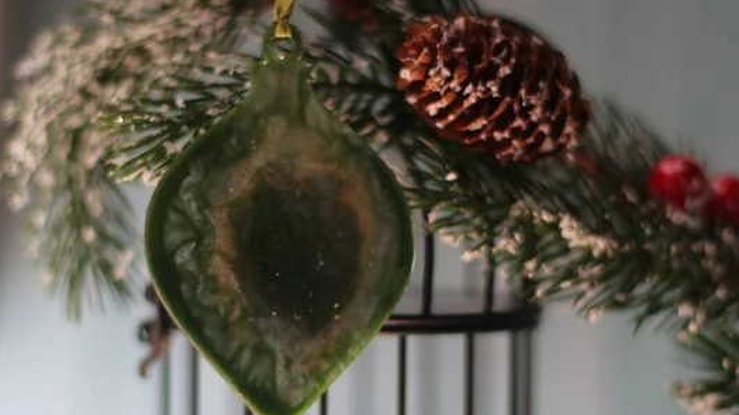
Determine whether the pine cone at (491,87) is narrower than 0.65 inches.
nope

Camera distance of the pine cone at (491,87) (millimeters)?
297 millimeters

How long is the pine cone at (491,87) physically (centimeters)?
5.0 centimeters

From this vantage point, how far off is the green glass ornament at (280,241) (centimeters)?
27.0 centimeters

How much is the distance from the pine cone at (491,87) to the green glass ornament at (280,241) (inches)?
2.7 inches

